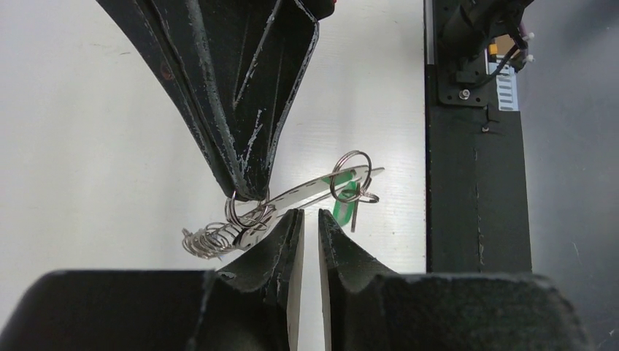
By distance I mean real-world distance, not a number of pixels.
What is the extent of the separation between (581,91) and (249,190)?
0.531 meters

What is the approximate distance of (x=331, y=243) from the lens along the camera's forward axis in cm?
9.9

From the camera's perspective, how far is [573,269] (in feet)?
1.296

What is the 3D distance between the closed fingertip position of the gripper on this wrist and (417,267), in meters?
0.287

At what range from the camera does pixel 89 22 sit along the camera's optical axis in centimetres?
44.0

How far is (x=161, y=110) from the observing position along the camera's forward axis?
16.44 inches

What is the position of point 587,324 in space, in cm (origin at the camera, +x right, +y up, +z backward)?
(33.5, -17.8, -38.3)

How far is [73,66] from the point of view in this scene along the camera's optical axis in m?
0.426

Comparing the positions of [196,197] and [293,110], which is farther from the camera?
[293,110]

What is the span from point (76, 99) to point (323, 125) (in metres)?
0.330

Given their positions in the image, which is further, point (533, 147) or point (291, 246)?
point (533, 147)

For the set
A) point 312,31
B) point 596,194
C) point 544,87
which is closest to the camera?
point 312,31

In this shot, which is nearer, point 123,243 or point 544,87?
point 123,243

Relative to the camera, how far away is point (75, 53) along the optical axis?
430 millimetres

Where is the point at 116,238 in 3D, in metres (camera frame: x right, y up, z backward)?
(-0.241, -0.074, -0.384)

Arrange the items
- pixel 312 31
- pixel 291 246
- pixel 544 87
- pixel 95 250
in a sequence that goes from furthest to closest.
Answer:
1. pixel 544 87
2. pixel 95 250
3. pixel 312 31
4. pixel 291 246

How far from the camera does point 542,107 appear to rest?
1.434ft

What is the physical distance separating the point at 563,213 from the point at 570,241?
36 millimetres

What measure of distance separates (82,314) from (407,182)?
1.328 ft

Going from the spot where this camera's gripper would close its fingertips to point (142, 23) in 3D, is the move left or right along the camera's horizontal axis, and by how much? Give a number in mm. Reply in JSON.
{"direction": "left", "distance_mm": 56}

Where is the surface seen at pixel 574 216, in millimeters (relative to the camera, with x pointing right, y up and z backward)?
(340, -49, -409)

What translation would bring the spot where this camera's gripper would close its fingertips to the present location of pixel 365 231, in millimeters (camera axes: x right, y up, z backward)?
(66, -48, -246)

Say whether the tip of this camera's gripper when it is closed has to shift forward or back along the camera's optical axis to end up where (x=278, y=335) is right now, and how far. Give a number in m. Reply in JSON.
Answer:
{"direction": "back", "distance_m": 0.090}

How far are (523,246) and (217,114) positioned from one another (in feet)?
1.407

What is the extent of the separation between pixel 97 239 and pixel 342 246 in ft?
1.312

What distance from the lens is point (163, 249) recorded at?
1.258ft

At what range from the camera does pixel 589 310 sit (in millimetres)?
386
